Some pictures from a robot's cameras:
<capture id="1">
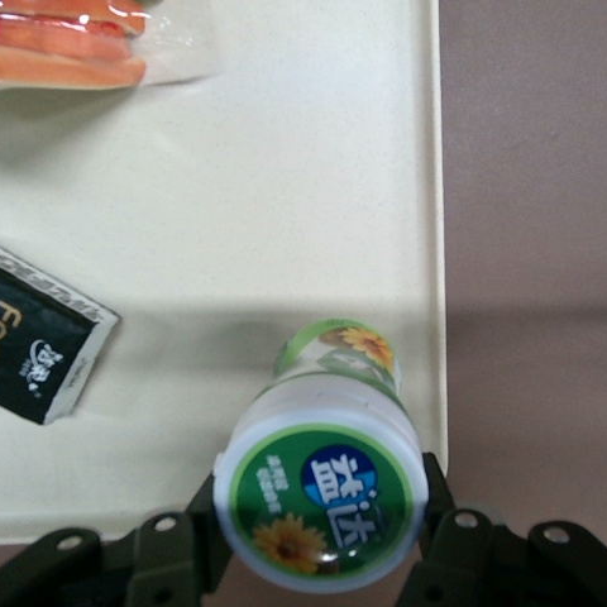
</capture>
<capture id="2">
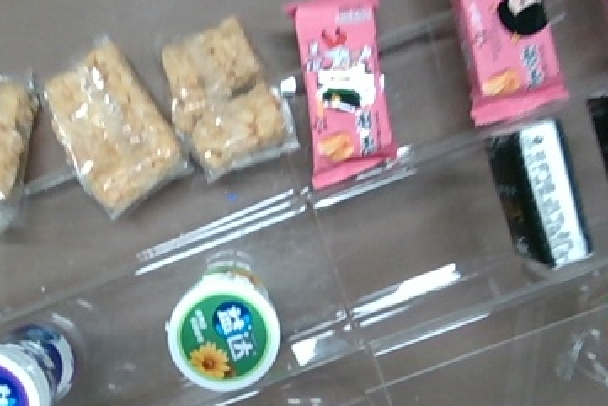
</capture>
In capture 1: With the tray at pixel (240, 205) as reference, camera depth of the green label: closer.
